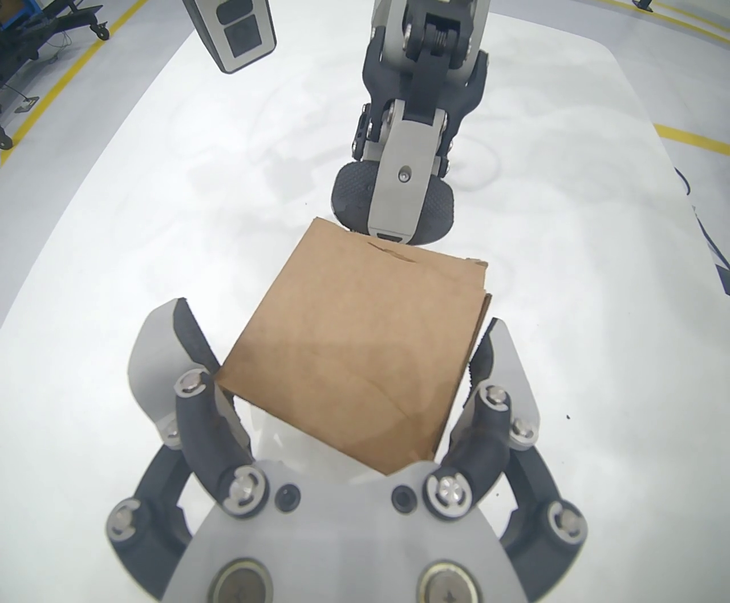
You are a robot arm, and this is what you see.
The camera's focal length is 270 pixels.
Which one is closer to the lens, the point at (125, 260) or the point at (559, 464), in this image?
Options: the point at (559, 464) | the point at (125, 260)
Answer:
the point at (559, 464)
Kindly provide the distance between the point at (446, 356) and the point at (559, 464).
Options: 29.3 cm | 13.9 cm
Answer:
13.9 cm
How far off is the point at (637, 254) from the point at (258, 316)?
Options: 21.7 cm | 10.5 cm | 31.3 cm | 15.1 cm
Answer:
31.3 cm
